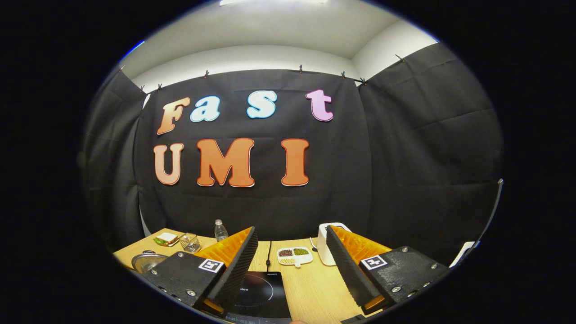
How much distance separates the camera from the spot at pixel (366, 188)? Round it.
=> 36 in
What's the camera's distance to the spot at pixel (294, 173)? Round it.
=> 34 in
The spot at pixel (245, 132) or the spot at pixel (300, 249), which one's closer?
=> the spot at pixel (300, 249)
